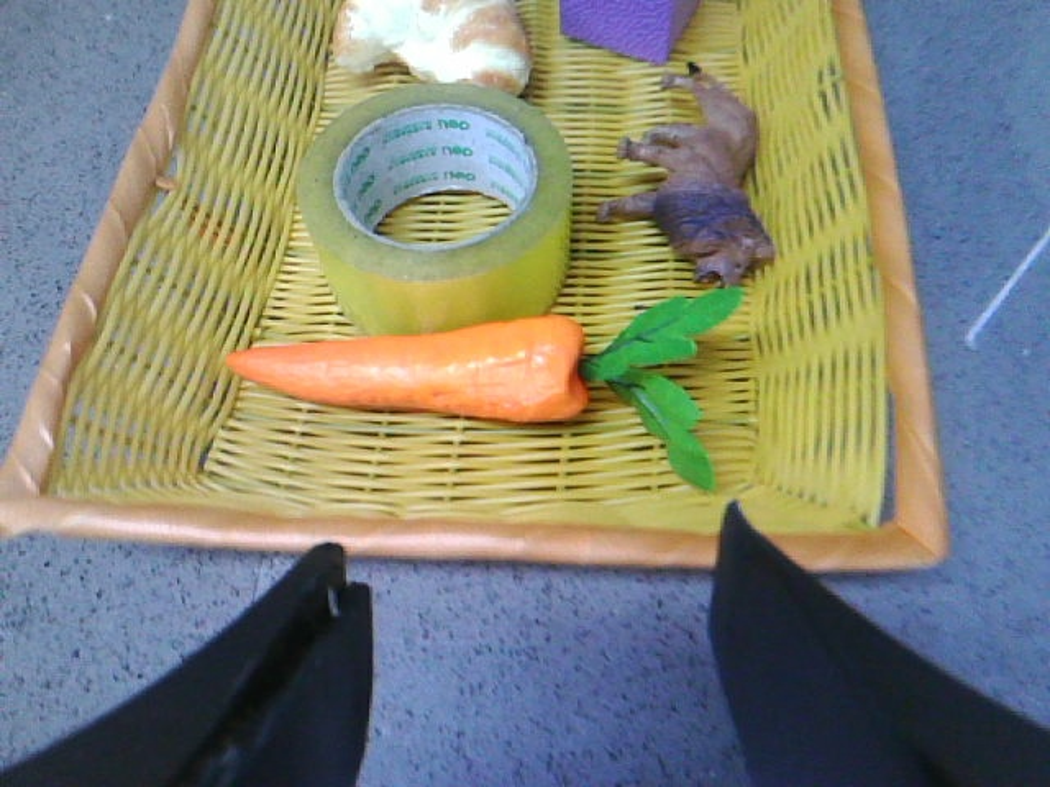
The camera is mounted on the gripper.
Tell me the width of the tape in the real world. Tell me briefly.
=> The tape has a width of 10.4 centimeters.
